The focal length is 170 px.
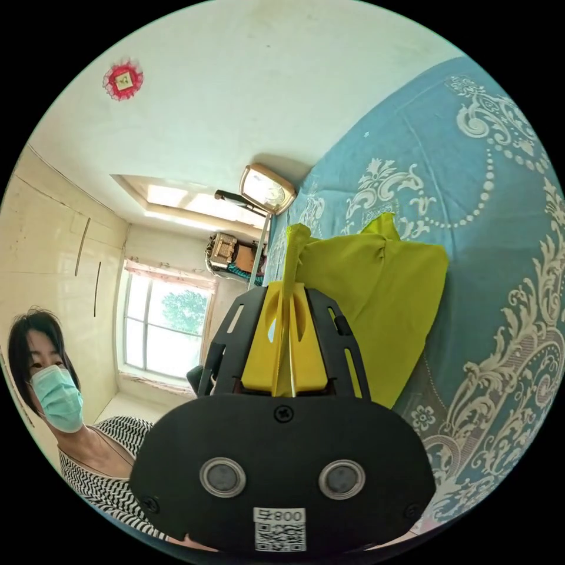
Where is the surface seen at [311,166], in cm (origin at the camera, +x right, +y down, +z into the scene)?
(19.5, -88.2, 101.6)

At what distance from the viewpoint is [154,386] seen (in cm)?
343.2

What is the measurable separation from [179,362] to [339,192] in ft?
18.784

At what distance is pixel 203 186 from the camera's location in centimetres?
163.0

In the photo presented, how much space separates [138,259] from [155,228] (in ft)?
3.166

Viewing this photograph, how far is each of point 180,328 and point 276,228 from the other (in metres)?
4.305

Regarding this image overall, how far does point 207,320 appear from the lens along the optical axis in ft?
13.795

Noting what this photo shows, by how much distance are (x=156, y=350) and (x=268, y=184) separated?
5485mm

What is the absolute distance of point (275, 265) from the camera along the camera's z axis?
1392mm

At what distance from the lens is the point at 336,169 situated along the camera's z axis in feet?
2.312

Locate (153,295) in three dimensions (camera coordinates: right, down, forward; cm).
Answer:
(-374.8, 22.3, 384.1)

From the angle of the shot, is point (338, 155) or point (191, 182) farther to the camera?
point (191, 182)

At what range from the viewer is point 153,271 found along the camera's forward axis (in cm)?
357.3

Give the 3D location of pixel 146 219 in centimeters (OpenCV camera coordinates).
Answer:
(-322.8, -159.3, 287.2)

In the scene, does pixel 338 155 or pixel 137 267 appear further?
pixel 137 267

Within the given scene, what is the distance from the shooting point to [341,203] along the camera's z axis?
639 mm

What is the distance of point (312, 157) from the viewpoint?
91.6cm

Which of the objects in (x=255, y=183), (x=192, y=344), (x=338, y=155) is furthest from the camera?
(x=192, y=344)

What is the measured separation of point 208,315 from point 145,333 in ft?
7.386

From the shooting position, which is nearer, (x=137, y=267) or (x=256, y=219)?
(x=256, y=219)

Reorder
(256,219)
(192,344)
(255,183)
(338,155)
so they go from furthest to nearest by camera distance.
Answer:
(192,344) → (256,219) → (255,183) → (338,155)

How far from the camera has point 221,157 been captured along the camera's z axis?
1.043 metres

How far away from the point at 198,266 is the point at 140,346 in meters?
3.290
